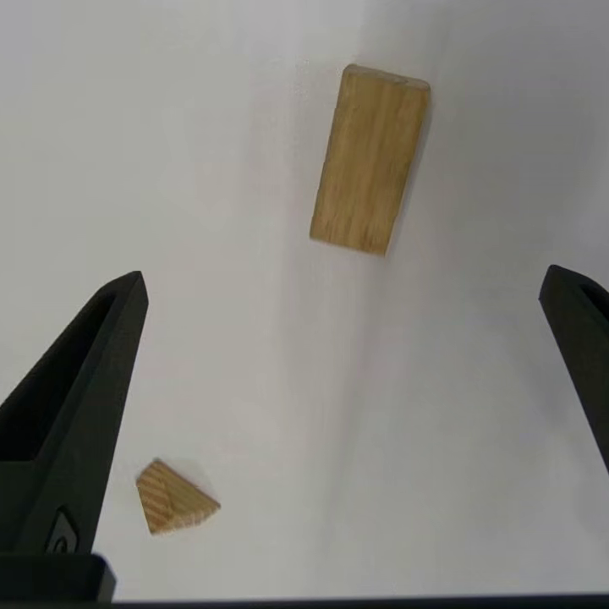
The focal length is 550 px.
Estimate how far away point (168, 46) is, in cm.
20.5
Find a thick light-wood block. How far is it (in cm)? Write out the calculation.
Position in the image: (383, 98)
Edges: (347, 246), (388, 73)
Size in the image = √((388 - 347)² + (246 - 73)²) = 178 px
Actual size ≈ 5.7 cm
Depth = focal length · actual size / size in the image = 550 · 5.7 / 178 = 17.6 cm
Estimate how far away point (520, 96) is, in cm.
19.4
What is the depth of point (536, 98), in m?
0.194
